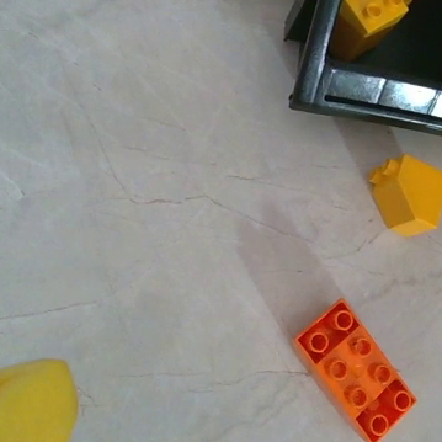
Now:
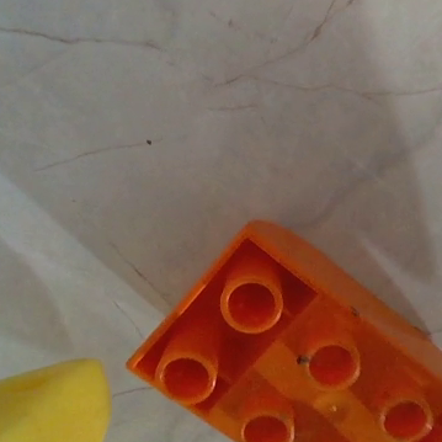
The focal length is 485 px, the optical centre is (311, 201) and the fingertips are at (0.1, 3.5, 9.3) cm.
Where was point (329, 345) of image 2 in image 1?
[363, 339]
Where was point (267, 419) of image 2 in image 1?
[339, 366]
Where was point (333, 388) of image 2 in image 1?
[364, 354]
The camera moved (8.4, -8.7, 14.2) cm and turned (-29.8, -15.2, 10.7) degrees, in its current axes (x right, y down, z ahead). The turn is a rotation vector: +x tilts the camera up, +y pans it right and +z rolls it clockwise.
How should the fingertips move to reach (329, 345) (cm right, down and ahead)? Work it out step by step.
Same point in image 1: (363, 339)
Lens distortion: small
With the camera's turn undone = (363, 339) rotated by (29.8, 15.2, -10.7) degrees = (504, 55)
Disparity in y = 55 − 345 = -290 px
Pixels from centre = 55 − 201 = -146 px
Depth = (focal length × move down − pixels from centre × move ahead) ÷ disparity = (485 × (-8.7) − (-146) × 14.2) ÷ (-290) = (-4219.5 − (-2073.2)) ÷ (-290) = -2146.3 ÷ (-290) = 7.4 cm
Right of the camera = (x − centre x) × depth ÷ focal length = (329 − 311) × 7.4 ÷ 485 = 0.3 cm
Down from the camera = (y − centre y) × depth ÷ focal length = (345 − 201) × 7.4 ÷ 485 = 2.2 cm
From the fingertips = (right, down, depth) − fingertips = (0.3, 2.2, 7.4) − (0.1, 3.5, 9.3) = (0.2, -1.3, -1.9) cm
Would closing now pinch that exact spot? no
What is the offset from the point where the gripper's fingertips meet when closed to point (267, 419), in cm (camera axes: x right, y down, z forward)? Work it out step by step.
Same point in image 1: (339, 366)
Lens distortion: small
With the camera's turn undone = (339, 366) rotated by (29.8, 15.2, -10.7) degrees = (480, 87)
Disparity in y = 87 − 419 = -332 px
Pixels from centre = 87 − 201 = -114 px
Depth = (focal length × move down − pixels from centre × move ahead) ÷ disparity = (485 × (-8.7) − (-114) × 14.2) ÷ (-332) = (-4219.5 − (-1618.8)) ÷ (-332) = -2600.7 ÷ (-332) = 7.8 cm
Right of the camera = (x − centre x) × depth ÷ focal length = (267 − 311) × 7.8 ÷ 485 = -0.7 cm
Down from the camera = (y − centre y) × depth ÷ focal length = (419 − 201) × 7.8 ÷ 485 = 3.5 cm
From the fingertips = (right, down, depth) − fingertips = (-0.7, 3.5, 7.8) − (0.1, 3.5, 9.3) = (-0.8, 0.0, -1.5) cm
Would closing now pinch that exact spot? yes
